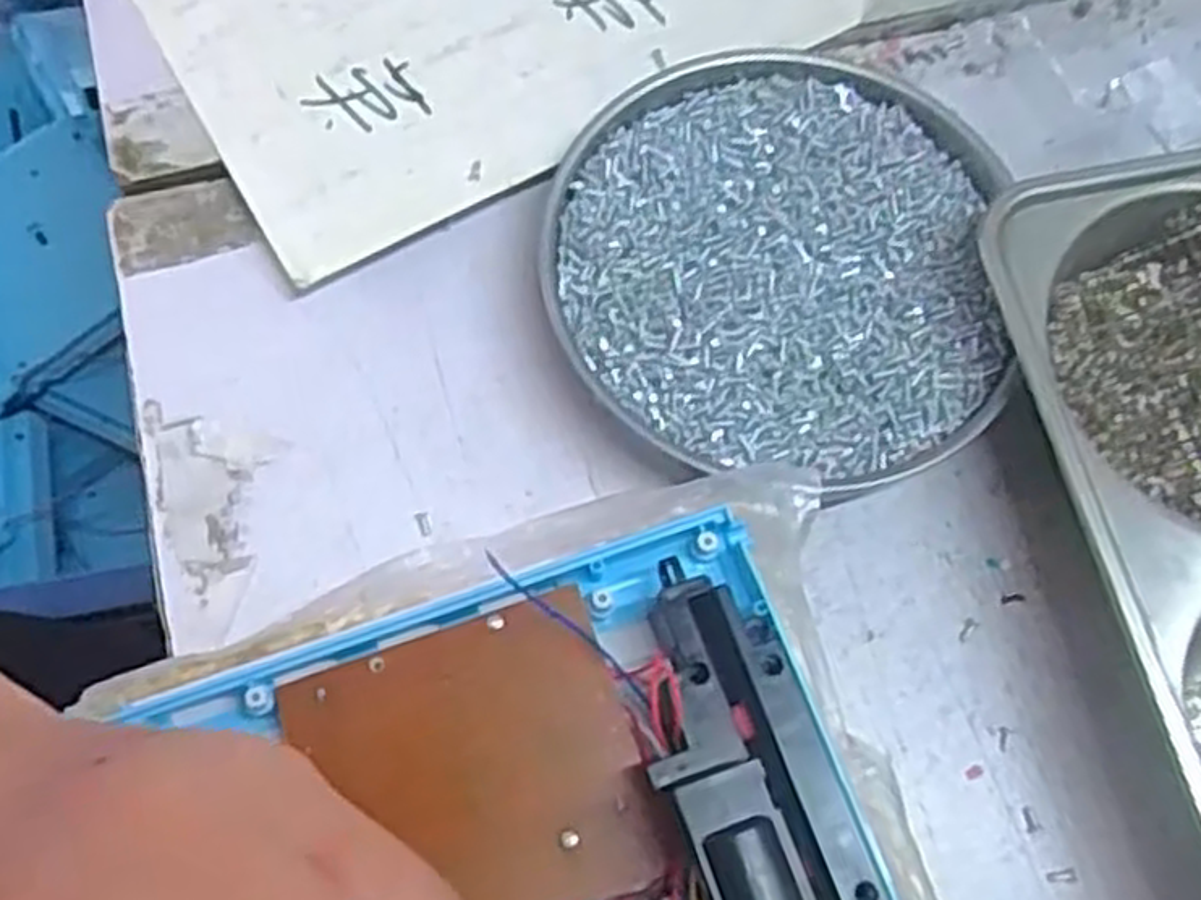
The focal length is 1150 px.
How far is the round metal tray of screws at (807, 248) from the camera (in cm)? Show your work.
Edges: (538, 281), (987, 281)
True size ~ 13.0 cm
Size in pixels = 987 - 538 = 449 px
Distance = focal length * true size / size in pixels = 1150 * 13.0 / 449 = 33.3 cm
